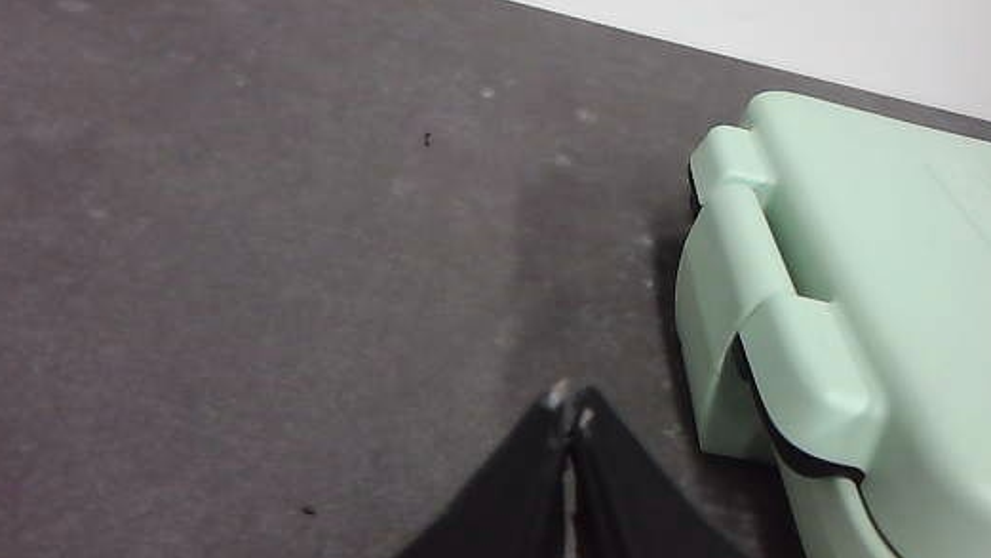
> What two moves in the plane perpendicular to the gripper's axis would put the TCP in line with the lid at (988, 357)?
right 4.7 in, down 2.2 in
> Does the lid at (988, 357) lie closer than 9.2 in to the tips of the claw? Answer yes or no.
yes
